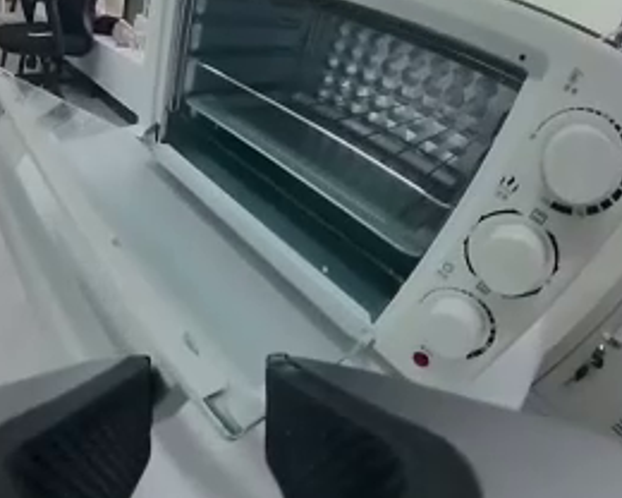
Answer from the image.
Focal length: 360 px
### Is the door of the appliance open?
Yes, it is open.

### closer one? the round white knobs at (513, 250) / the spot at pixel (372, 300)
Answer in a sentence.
Pretty sure it's the round white knobs at (513, 250).

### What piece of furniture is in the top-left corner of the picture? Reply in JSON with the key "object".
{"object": "black chair"}

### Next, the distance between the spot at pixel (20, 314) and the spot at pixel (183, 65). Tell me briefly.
Straight line: 99.4 centimetres.

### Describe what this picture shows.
A gripper with two dark fingers is in front of a white toaster oven with its door folded down, a rack and tray inside, and three dials on its right side.

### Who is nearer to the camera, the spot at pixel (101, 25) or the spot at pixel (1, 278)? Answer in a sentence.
It's the spot at pixel (1, 278).

